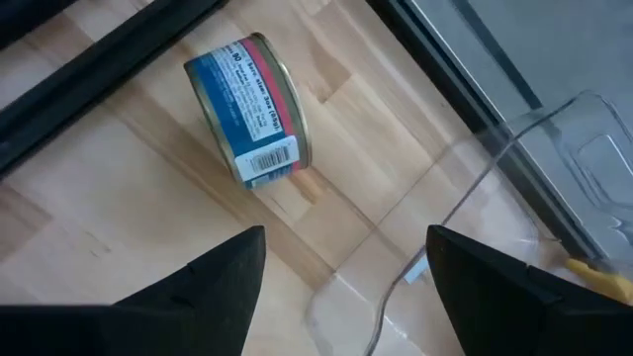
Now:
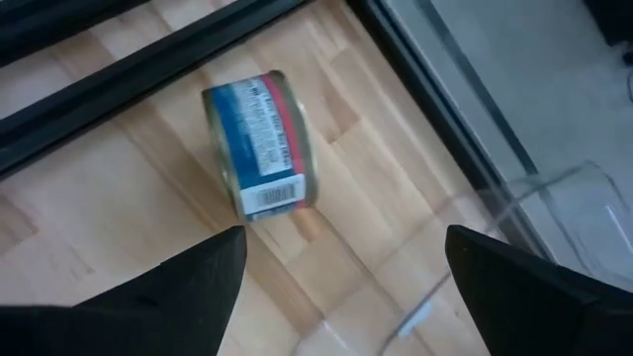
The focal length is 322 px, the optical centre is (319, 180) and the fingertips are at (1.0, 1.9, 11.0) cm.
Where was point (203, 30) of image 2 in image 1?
out of view
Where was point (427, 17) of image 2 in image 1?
out of view
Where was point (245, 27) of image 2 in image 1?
out of view
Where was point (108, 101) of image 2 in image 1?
[94, 85]
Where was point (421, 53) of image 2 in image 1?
[412, 1]
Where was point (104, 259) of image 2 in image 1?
[120, 237]
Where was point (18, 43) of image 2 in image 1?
out of view
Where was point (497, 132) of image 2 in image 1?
[500, 73]
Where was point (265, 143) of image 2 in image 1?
[253, 108]
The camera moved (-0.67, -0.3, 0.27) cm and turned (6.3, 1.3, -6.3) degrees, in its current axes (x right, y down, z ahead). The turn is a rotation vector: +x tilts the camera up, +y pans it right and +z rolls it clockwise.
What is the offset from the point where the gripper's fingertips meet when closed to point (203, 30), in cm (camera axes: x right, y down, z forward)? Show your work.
Same point in image 1: out of view, so can't triangulate
Depth by eye ≈ 21.0 cm
Right of the camera ≈ -7.7 cm
Down from the camera ≈ -10.0 cm
Offset = (right, down, depth) - fingertips = (-7.7, -10.0, 21.0) - (1.0, 1.9, 11.0) = (-8.7, -11.9, 10.0) cm
Between the fingers? no
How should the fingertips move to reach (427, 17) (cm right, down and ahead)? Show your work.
Same point in image 1: out of view, so can't triangulate
Depth by eye ≈ 29.1 cm
Right of the camera ≈ 9.9 cm
Down from the camera ≈ -15.0 cm
Offset = (right, down, depth) - fingertips = (9.9, -15.0, 29.1) - (1.0, 1.9, 11.0) = (8.9, -16.9, 18.1) cm
Between the fingers? no
